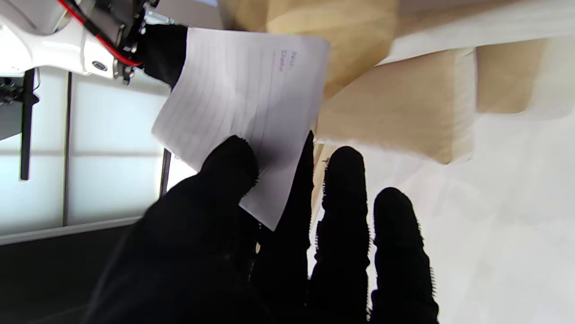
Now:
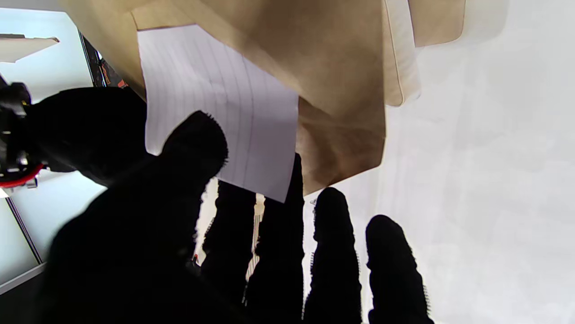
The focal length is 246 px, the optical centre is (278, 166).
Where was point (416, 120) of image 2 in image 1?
[461, 182]
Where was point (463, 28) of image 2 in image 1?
[528, 104]
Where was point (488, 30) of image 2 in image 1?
[554, 110]
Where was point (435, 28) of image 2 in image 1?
[498, 98]
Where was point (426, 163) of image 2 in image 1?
[463, 228]
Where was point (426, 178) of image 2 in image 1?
[459, 244]
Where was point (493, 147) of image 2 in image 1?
[542, 229]
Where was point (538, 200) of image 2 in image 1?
out of view
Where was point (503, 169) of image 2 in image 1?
[551, 256]
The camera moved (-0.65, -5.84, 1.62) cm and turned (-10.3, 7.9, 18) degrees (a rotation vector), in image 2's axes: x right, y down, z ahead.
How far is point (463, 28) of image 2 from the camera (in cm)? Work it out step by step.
In image 1: (528, 104)
Lens distortion: small
Without the rotation = (528, 104) rotated by (10.3, -7.9, -18) degrees = (450, -4)
Disparity in y = -4 - 28 = -32 px
Pixels from centre = -4 - 166 = -170 px
Depth = (focal length · move down - pixels from centre · move ahead) / disparity = (246 · (-5.84) - (-170) · 1.62) / (-32) = (-1436.64 - (-275.4)) / (-32) = -1161.24 / (-32) = 36.3 cm
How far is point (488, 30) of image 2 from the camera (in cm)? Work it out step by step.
In image 1: (554, 110)
Lens distortion: too large to triangulate
Depth by eye ≈ 33.5 cm
